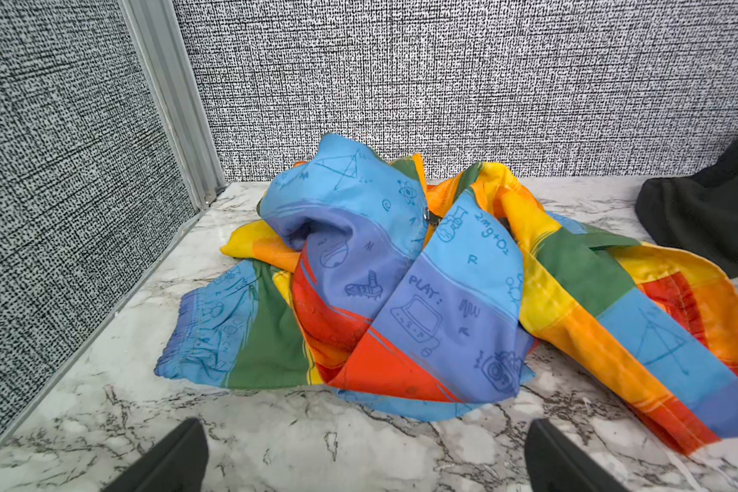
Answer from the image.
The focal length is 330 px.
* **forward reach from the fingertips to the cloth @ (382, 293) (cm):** 9.6
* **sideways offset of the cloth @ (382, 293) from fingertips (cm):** 1.3 right
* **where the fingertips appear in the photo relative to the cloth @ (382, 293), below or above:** below
